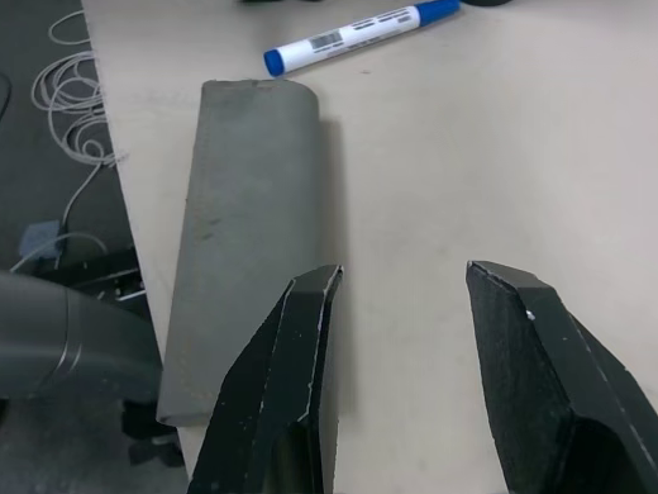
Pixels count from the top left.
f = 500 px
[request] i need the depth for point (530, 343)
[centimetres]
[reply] Looks like 7.0 centimetres.
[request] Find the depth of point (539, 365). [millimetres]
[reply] 67 millimetres, roughly.
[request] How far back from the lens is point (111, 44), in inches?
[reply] The camera is 10.4 inches from point (111, 44).
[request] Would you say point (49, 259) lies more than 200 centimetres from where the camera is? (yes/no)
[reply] no
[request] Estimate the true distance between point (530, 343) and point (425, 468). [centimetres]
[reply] ~11.5 centimetres
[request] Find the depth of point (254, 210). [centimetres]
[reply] I'd say 19.2 centimetres.
